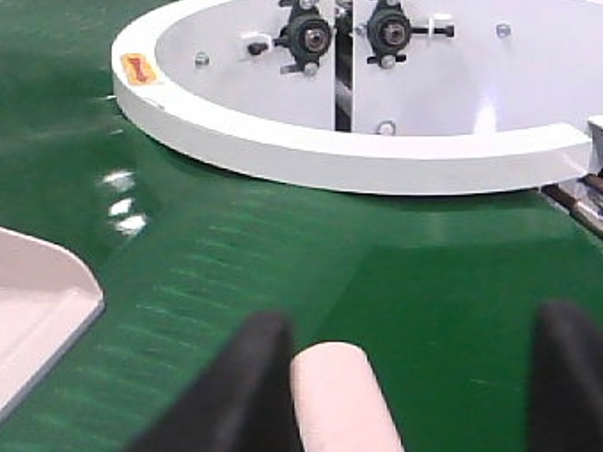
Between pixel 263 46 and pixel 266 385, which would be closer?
pixel 266 385

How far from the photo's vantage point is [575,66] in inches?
43.10

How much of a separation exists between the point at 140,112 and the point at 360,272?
28.4cm

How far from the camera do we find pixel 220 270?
58.8 cm

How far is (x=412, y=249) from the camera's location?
0.605 metres

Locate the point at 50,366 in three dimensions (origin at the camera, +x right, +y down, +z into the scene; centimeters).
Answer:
(-13.5, 7.5, 50.8)

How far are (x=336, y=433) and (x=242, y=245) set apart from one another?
0.254 m

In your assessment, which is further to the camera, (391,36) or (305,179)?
(391,36)

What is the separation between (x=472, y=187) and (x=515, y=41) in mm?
549

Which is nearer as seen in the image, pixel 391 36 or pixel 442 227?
pixel 442 227

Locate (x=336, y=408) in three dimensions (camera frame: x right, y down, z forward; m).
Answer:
(0.016, 0.079, 0.390)

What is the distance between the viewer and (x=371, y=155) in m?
0.655

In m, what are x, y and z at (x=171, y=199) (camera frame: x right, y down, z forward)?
(-0.097, -0.021, 0.672)

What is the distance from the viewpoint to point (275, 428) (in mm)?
106

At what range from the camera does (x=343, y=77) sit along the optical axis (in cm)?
117.0

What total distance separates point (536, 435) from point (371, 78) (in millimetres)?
1095

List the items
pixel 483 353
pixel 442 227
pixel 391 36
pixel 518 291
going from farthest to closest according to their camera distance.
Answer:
pixel 391 36
pixel 442 227
pixel 518 291
pixel 483 353

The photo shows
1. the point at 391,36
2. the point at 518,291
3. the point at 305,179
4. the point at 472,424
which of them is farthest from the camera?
the point at 391,36

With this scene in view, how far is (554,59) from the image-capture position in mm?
1112

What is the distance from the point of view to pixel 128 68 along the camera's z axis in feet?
2.674

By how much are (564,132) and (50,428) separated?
17.18 inches

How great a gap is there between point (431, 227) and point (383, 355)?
15.1 centimetres

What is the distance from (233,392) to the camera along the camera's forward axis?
9.9 cm
